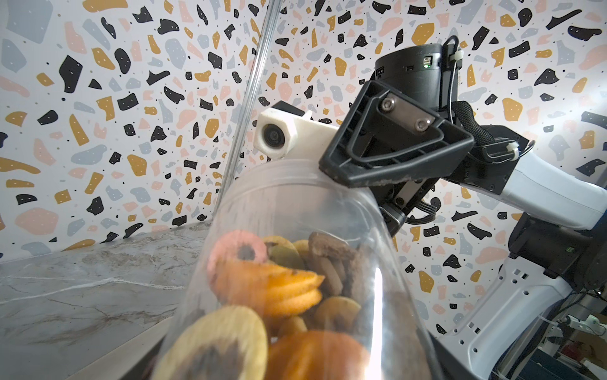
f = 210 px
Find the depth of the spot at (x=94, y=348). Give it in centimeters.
31.4
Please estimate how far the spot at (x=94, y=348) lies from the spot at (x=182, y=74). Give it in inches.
22.7
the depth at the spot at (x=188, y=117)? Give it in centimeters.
62.8
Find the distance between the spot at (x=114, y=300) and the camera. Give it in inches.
15.5
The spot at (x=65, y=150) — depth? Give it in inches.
16.5
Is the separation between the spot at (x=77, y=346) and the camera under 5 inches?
no
